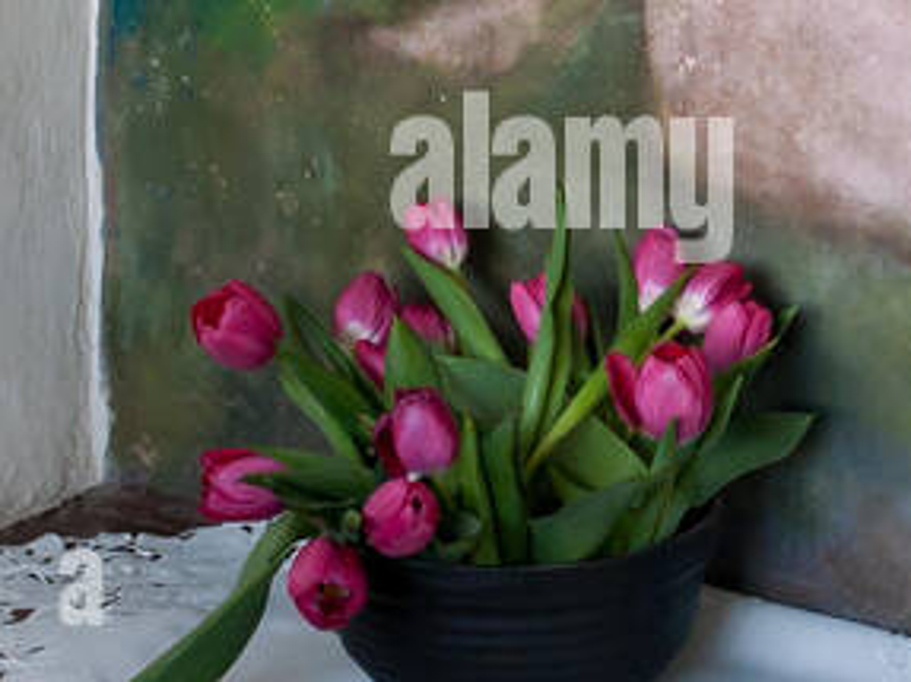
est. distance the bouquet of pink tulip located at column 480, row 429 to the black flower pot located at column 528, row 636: 0.4 ft.
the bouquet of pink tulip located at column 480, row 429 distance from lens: 6.7 ft.
